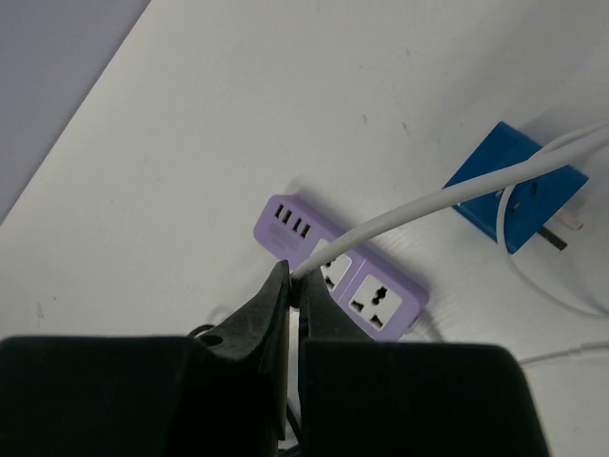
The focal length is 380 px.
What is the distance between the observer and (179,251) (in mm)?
429

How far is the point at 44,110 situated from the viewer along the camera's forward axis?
49.1cm

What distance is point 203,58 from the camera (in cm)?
40.4

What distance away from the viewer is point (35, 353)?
0.03m

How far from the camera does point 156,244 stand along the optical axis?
1.464ft

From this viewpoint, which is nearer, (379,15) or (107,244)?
(379,15)

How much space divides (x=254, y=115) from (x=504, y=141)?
239mm

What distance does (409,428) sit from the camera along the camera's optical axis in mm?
29

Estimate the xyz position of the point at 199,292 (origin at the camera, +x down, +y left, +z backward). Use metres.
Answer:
(0.074, 0.126, -0.417)

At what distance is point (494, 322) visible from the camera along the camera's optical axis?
0.924ft

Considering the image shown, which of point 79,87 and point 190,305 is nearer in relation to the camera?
point 190,305

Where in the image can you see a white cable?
[446, 194]

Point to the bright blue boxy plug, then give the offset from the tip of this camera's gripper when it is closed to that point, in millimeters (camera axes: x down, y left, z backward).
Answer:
(520,194), offset (-37, -128, -70)

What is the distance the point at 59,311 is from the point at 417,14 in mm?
598

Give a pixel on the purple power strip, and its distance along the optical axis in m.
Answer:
(343, 271), 0.304 m

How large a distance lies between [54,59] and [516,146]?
1.655 ft

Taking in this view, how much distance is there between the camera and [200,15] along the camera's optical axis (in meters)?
0.41

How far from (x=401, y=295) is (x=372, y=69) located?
19.0 cm

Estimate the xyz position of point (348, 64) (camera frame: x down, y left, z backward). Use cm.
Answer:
(-14.3, -3.2, -32.8)

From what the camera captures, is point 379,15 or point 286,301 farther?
point 379,15
